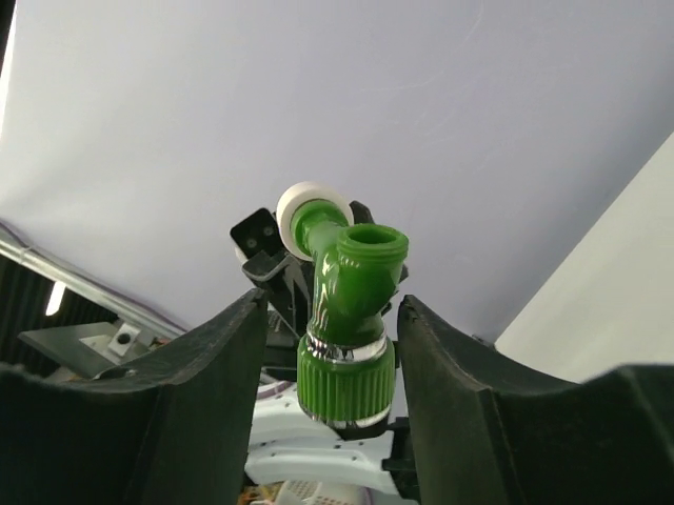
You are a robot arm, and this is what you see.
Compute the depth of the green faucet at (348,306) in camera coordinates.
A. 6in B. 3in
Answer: A. 6in
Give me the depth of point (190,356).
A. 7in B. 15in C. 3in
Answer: C. 3in
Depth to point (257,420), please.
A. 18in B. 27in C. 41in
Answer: A. 18in
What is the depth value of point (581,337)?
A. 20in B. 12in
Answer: A. 20in
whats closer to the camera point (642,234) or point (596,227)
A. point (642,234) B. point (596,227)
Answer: A. point (642,234)
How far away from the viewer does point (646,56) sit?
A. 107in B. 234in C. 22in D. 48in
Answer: C. 22in
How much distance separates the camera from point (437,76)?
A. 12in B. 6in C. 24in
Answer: C. 24in
